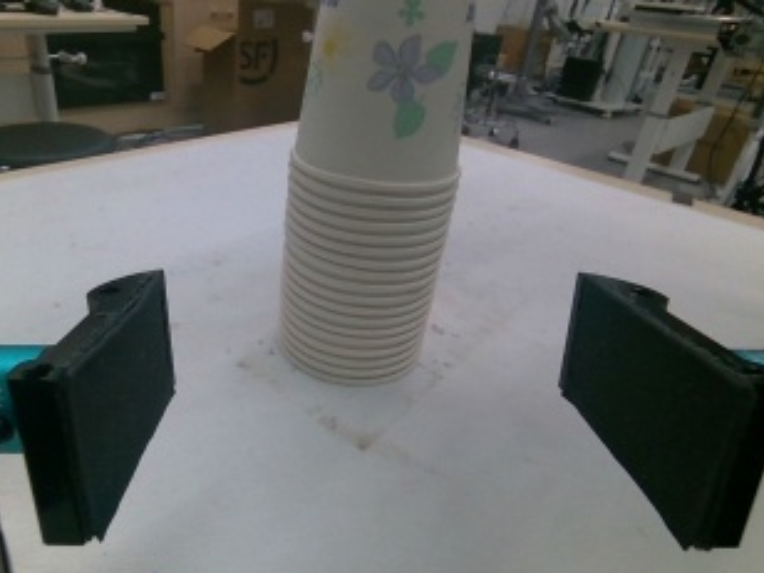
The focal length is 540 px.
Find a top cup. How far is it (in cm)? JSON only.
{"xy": [380, 127], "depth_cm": 19.2}
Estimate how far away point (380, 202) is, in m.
0.202
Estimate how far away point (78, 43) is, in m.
2.342
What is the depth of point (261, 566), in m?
0.167
